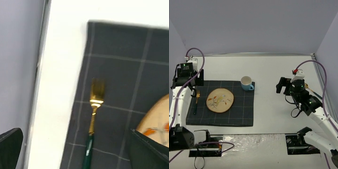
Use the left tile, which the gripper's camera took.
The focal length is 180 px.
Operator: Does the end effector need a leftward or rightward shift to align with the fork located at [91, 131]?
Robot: right
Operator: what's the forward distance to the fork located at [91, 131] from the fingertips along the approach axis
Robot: about 11.1 centimeters
